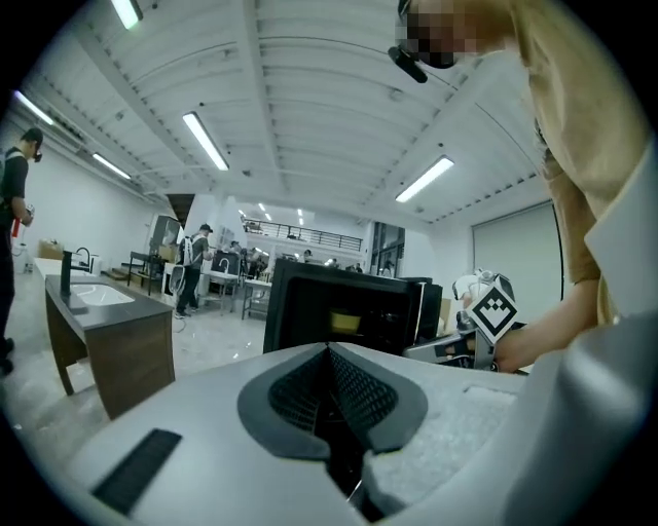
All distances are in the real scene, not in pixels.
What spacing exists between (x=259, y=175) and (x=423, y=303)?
3.614 metres

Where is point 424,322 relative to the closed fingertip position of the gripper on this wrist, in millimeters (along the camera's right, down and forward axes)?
(243, 101, 245)

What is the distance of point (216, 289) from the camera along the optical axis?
3.218 metres

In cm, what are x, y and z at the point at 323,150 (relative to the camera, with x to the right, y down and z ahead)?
(-7.9, -178.6, 212.7)

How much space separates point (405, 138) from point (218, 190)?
4.105 metres

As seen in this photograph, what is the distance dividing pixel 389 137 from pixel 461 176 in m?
1.457

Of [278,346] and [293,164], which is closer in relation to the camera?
[278,346]

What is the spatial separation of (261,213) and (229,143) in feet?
7.189

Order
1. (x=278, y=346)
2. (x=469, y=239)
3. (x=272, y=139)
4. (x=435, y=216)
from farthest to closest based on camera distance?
1. (x=435, y=216)
2. (x=469, y=239)
3. (x=272, y=139)
4. (x=278, y=346)

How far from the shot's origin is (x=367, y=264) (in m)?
4.372

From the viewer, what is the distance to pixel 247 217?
13.352ft

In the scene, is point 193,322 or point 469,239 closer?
point 193,322

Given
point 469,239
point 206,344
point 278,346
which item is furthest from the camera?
point 469,239

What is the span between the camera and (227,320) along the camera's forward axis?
2.591 m

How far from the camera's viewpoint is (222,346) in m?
1.619

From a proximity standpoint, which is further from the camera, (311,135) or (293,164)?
(293,164)

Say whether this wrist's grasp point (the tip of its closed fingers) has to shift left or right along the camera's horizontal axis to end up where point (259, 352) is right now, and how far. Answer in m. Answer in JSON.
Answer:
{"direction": "left", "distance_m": 0.894}

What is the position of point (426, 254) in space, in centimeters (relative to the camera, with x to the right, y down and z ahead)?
(273.6, -25.5, 391.4)

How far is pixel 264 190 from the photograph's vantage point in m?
3.343

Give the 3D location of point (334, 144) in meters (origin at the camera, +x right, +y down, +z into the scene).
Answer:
(0.094, -1.782, 1.978)

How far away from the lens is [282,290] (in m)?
0.331

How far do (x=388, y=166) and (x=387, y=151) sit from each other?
0.349 metres

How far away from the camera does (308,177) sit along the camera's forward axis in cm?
286.4

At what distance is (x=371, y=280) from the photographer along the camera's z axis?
1.219 feet

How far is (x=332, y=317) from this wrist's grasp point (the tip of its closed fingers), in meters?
0.419

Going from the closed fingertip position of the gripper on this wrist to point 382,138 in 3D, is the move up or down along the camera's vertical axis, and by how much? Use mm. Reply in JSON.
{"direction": "up", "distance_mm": 1769}

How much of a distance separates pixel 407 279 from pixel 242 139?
2.998m
